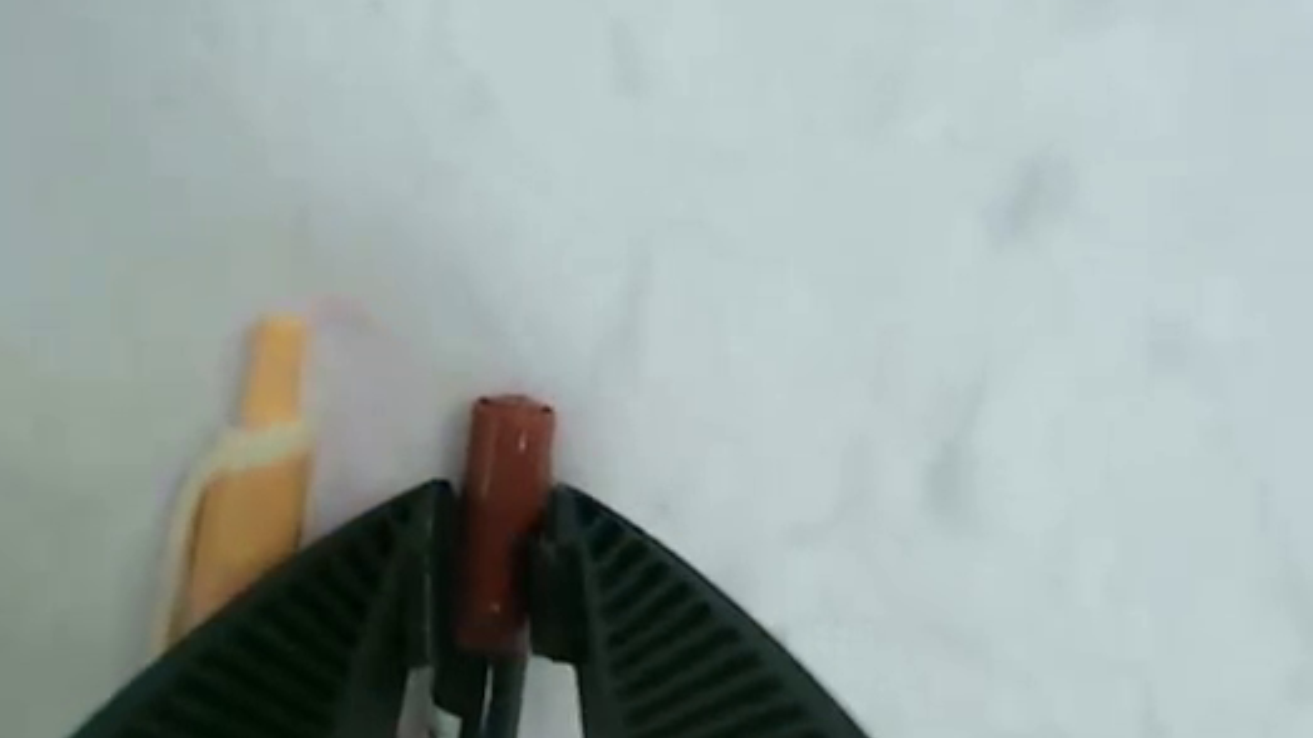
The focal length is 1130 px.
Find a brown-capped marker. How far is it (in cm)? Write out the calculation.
Location: (508, 485)
Endpoints: (488, 656), (517, 394)
Span in pixels = √((517 − 488)² + (656 − 394)²) = 264 px
True span ≈ 3.1 cm
Depth = focal length × true span ÷ span in pixels = 1130 × 3.1 ÷ 264 = 13.3 cm
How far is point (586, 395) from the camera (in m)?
0.141
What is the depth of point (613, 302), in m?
0.139
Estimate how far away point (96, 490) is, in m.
0.145
